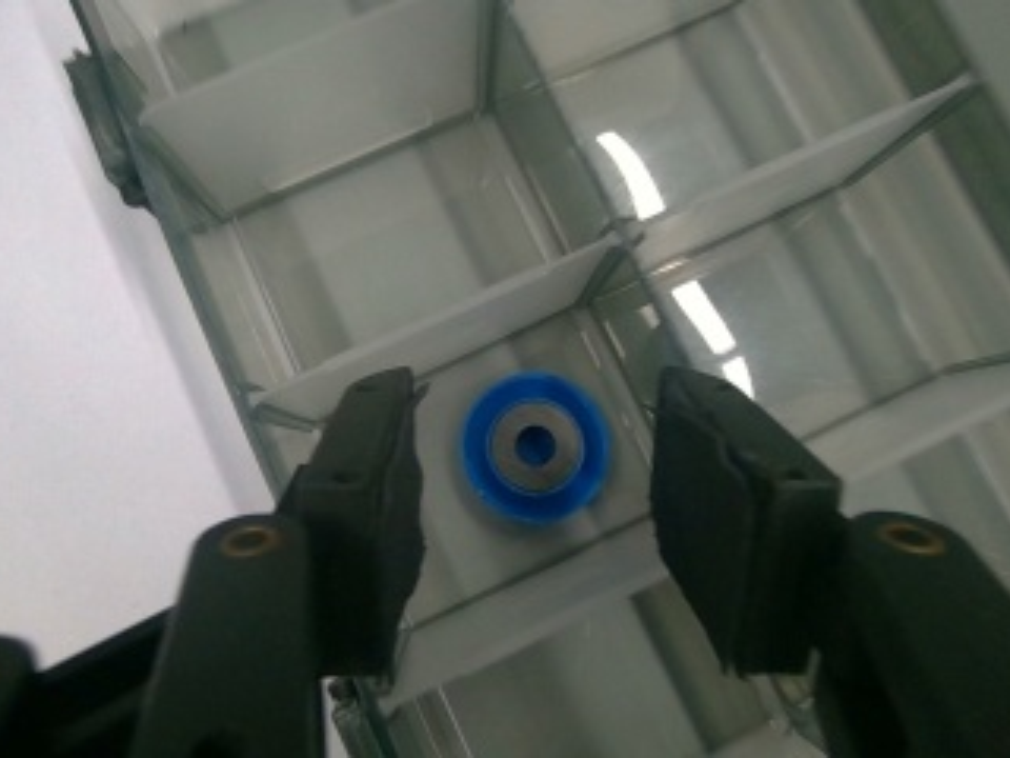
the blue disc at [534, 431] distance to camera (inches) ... 5.3
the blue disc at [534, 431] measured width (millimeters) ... 27
